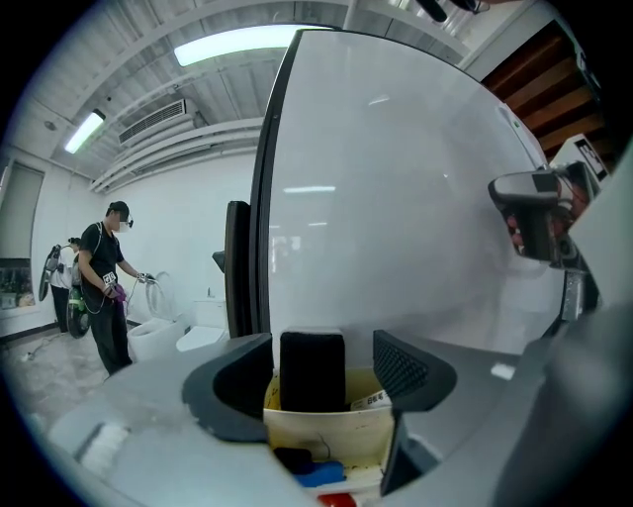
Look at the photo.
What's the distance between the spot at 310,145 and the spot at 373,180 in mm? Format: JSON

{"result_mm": 83}

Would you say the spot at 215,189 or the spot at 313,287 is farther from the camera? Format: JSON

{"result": "spot at 215,189"}

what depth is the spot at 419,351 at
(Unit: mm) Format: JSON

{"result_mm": 49}

